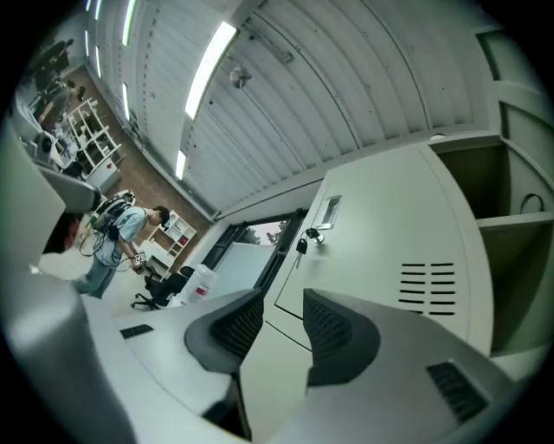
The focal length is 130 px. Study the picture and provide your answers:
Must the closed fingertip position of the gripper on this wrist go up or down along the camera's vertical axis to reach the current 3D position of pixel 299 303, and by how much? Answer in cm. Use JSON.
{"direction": "down", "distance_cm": 7.2}

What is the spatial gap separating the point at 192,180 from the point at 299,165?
149.27 inches

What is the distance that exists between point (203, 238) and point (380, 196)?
4826mm

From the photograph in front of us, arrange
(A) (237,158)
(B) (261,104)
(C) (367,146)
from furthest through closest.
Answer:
(A) (237,158) > (B) (261,104) > (C) (367,146)

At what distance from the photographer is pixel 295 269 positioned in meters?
0.244

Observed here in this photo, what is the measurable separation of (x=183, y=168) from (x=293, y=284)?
3.558 meters

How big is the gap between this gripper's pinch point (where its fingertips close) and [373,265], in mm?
148

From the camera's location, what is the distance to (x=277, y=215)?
95.49 inches

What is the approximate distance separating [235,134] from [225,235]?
2960 mm

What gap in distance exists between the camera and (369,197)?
242 millimetres

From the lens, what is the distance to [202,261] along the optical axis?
363.3 cm

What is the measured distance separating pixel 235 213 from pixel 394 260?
350.5 cm

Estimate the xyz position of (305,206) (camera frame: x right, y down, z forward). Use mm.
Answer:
(400, -247, 1866)

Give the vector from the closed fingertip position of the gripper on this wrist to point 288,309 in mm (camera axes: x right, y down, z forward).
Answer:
(24, 85, 85)

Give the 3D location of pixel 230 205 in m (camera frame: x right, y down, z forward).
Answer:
(-1.422, -0.536, 3.768)

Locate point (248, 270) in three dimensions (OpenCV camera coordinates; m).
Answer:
(-0.459, 0.699, 1.901)

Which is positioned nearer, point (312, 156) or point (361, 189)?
point (361, 189)

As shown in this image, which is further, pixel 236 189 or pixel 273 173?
pixel 236 189

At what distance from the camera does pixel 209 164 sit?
2654mm

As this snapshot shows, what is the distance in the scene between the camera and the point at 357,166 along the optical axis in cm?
34.3

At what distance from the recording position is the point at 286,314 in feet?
0.608

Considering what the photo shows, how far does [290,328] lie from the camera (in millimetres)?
165

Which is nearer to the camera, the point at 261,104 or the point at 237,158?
the point at 261,104

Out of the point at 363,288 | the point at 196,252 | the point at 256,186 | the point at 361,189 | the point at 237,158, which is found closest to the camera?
the point at 363,288

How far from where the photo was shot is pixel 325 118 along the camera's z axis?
1086mm

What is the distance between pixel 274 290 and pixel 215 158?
9.532 ft

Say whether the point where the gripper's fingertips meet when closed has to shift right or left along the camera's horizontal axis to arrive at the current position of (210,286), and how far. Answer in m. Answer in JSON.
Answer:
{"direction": "left", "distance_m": 0.767}
